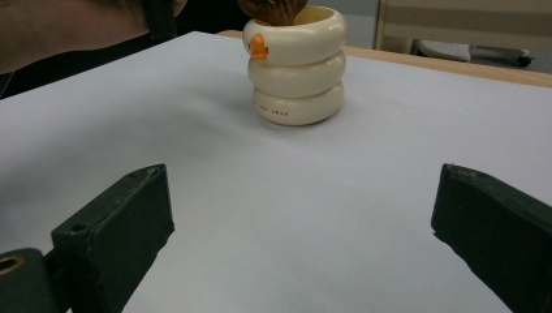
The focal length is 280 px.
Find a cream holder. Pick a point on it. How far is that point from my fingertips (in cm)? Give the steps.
Where the fingertips would meet: pixel (297, 172), depth ≈ 11.2 cm
Cream holder: pixel (297, 61), depth ≈ 25.6 cm
Ahead = object depth − fingertip depth = 25.6 − 11.2 = 14.4 cm
Right of the fingertips ≈ 1.1 cm
Down from the fingertips ≈ -9.2 cm
Total distance = √(ahead² + right² + down²) = √(14.4² + 1.1² + (-9.2)²) = 17.1 cm
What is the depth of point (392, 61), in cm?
44.7
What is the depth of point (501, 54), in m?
1.722
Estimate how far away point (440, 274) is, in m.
0.165
